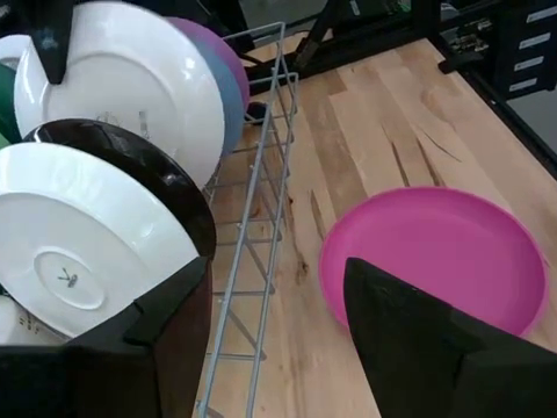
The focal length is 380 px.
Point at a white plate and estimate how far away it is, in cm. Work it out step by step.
Location: (138, 85)
Edges: (23, 54), (221, 112)
Apparent span = sqrt((221 - 23)**2 + (112 - 54)**2) = 206 px
True span ~ 20.1 cm
Distance from the camera = focal length * true span / apparent span = 380 * 20.1 / 206 = 37.1 cm
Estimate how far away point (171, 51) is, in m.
0.339
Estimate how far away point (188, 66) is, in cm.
34.4
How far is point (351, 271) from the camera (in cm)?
10.0
